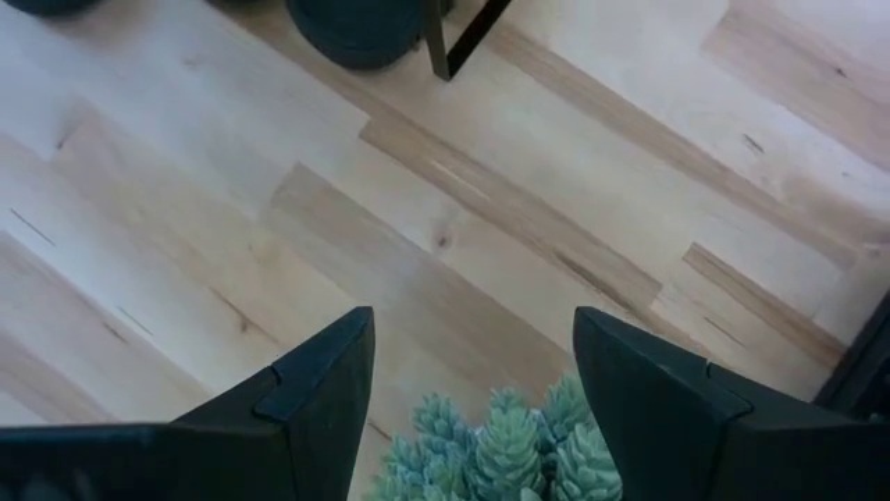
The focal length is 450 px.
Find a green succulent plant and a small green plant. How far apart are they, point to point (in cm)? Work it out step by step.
Green succulent plant: at (505, 472), depth ~ 13.9 cm
Small green plant: at (533, 458), depth ~ 14.1 cm
Offset in the image plane ~ 1.0 cm
Depth offset = 14.1 - 13.9 = 0.2 cm
Straight-line distance = sqrt(offset in the image plane**2 + depth offset**2) = sqrt(1.0**2 + 0.2**2) = 1.0 cm
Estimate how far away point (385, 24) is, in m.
0.232
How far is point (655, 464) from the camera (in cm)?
7.5
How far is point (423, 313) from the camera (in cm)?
24.8
